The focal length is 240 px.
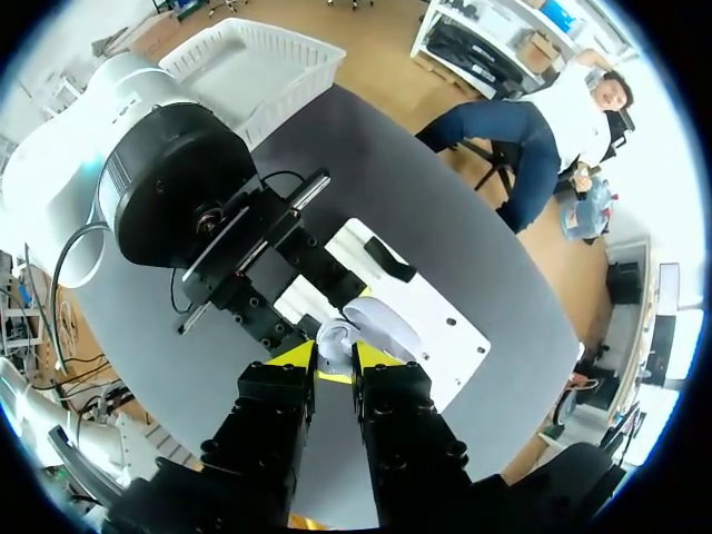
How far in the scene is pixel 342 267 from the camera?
0.130 meters

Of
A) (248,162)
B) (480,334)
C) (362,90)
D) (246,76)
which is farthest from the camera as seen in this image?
(362,90)

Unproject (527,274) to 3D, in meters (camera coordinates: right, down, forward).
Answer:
(0.338, 0.027, 0.333)

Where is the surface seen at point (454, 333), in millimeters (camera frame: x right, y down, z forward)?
(160, 107, 301)

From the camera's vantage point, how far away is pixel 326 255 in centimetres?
13.1

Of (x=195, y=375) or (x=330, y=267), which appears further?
(x=195, y=375)

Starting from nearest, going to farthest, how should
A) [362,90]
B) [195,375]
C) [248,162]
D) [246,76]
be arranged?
[248,162] < [195,375] < [246,76] < [362,90]

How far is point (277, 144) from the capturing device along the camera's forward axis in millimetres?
313

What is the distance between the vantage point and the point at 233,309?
121 mm

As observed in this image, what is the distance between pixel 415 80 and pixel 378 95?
36.8 cm

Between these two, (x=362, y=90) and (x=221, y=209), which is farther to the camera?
(x=362, y=90)

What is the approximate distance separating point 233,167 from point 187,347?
30.5 cm

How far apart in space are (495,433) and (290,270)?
0.500 metres

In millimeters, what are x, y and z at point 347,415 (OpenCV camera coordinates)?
(7, 221, 281)

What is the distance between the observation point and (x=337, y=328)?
0.371 ft

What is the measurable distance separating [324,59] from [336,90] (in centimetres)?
6.5

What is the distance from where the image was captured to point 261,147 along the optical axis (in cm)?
31.0

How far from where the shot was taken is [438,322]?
30.0 cm

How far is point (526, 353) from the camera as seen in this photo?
31.8cm

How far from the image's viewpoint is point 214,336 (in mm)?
275

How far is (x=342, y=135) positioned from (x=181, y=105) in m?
0.302

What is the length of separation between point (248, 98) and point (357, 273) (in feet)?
1.167

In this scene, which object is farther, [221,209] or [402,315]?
[402,315]
